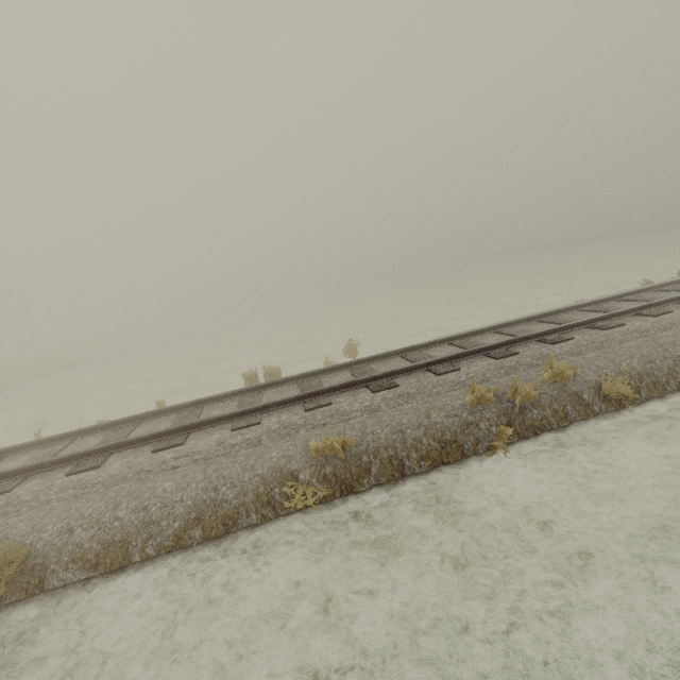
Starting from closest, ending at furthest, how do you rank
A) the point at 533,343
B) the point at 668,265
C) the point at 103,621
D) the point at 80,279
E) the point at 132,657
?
1. the point at 132,657
2. the point at 103,621
3. the point at 533,343
4. the point at 668,265
5. the point at 80,279

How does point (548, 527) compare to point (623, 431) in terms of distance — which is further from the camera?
point (623, 431)

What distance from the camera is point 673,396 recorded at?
6.05m

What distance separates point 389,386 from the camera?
692cm

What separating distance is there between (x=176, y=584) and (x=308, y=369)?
34.7ft

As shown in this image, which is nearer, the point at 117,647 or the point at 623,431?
the point at 117,647

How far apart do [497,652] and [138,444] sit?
248 inches

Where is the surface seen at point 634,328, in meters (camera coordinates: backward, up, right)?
(-7.62, 0.25, 6.61)

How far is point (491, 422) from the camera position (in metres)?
5.61

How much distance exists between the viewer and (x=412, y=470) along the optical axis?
17.2 ft

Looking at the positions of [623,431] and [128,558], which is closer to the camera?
[128,558]

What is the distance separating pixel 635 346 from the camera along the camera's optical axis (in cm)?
691

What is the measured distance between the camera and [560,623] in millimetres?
3381

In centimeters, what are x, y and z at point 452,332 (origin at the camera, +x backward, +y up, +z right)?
(-1617, 38, 533)

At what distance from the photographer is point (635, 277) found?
19.8 metres

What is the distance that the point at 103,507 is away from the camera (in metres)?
5.04

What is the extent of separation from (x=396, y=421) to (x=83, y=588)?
4879 millimetres

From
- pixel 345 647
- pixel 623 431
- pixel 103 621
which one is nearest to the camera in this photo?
pixel 345 647

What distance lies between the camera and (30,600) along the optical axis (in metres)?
4.31

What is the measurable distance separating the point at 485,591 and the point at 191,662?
10.9ft

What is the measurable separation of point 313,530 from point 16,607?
3.80 m

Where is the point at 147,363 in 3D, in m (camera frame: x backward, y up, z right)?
(-23.11, -1.62, -13.11)
